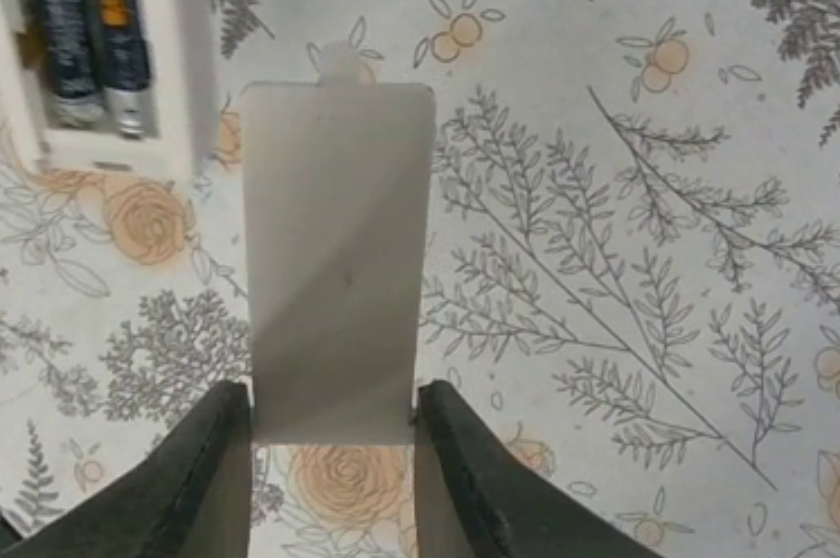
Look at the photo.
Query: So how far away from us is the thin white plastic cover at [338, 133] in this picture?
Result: 12.1 centimeters
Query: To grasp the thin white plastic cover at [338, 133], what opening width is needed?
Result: 2.4 centimeters
